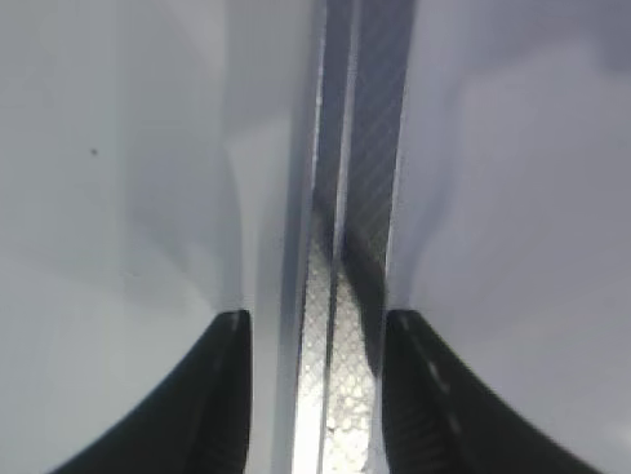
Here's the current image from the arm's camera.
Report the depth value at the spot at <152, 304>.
~0.138 m.

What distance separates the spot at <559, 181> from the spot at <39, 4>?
~0.108 m.

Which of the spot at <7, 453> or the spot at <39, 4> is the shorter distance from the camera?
The spot at <39, 4>.

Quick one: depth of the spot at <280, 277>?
~0.138 m.

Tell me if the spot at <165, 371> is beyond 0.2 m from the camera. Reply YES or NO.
NO.

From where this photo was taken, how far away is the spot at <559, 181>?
~0.132 m.

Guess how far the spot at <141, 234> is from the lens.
~0.132 m.

